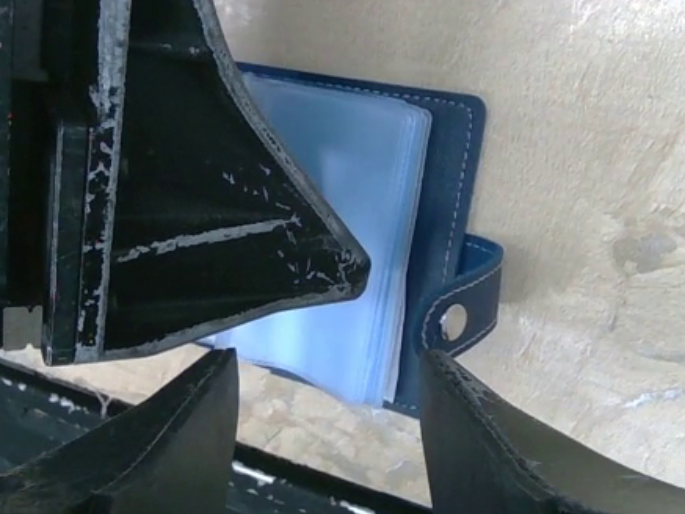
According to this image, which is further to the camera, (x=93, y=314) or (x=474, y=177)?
(x=474, y=177)

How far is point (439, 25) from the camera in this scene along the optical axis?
0.19 m

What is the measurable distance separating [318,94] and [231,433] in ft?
0.35

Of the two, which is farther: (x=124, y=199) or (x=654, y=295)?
(x=654, y=295)

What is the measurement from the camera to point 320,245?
168mm

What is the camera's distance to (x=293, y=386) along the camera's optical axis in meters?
0.24

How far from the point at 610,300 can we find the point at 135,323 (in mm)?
131

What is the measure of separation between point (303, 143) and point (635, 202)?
95 mm

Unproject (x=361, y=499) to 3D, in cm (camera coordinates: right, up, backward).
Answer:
(0.7, -8.6, -24.3)

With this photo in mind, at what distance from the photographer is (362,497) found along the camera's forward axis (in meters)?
0.24

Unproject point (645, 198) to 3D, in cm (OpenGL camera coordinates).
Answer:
(8.2, 1.6, -18.5)

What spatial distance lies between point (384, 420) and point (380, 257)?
6.4cm

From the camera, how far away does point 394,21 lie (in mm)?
199

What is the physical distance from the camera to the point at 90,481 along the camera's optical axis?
2.90 inches

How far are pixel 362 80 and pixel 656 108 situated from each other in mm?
82

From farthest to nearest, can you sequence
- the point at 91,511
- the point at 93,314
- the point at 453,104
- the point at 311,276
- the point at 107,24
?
the point at 453,104
the point at 311,276
the point at 93,314
the point at 107,24
the point at 91,511

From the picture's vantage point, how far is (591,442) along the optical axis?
0.680 ft

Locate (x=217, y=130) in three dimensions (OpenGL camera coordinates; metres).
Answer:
(-0.026, 0.026, -0.141)

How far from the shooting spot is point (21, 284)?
12.5 cm

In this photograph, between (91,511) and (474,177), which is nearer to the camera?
(91,511)

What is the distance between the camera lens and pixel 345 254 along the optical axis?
0.17 metres

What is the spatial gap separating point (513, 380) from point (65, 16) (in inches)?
6.30

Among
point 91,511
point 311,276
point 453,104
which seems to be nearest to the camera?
point 91,511
